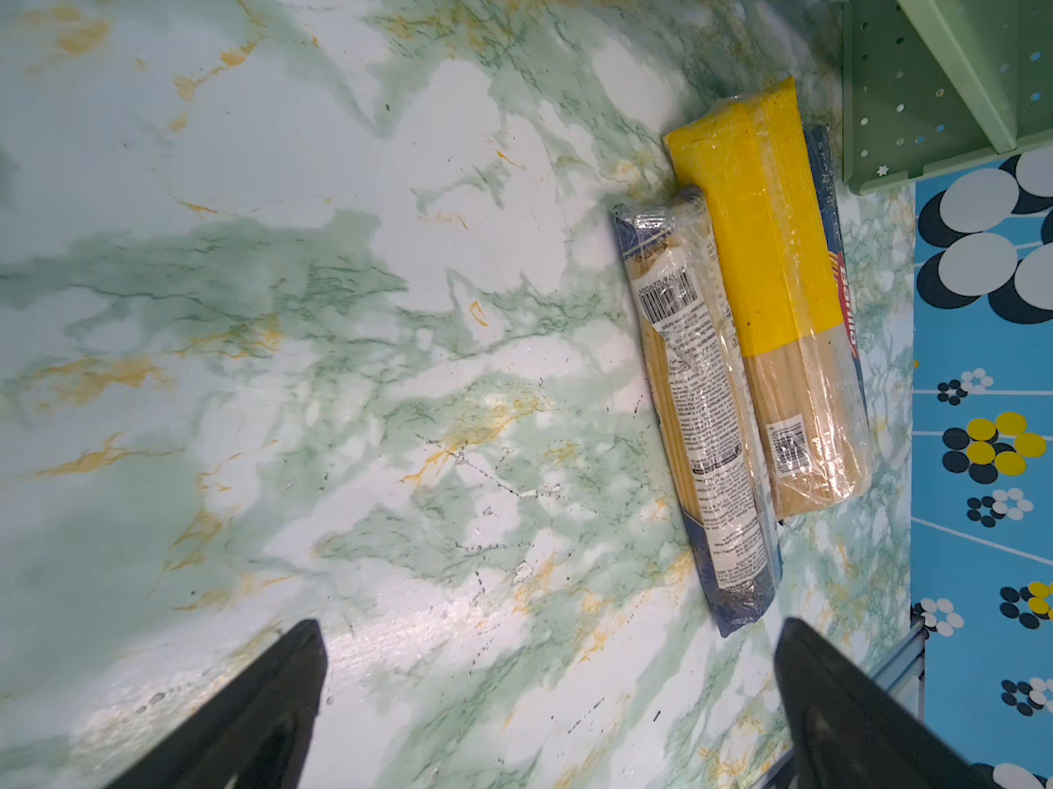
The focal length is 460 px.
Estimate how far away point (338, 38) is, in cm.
17.4
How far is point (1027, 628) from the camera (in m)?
0.564
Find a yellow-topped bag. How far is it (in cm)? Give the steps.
Position in the image: (741, 152)
Opposite edges: (726, 102), (845, 498)
Size in pixels = sqrt((845 - 726)^2 + (498 - 102)^2) = 413 px
True size: about 25.4 cm
Distance = focal length * true size / size in pixels = 460 * 25.4 / 413 = 28.3 cm
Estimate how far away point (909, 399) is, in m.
0.607
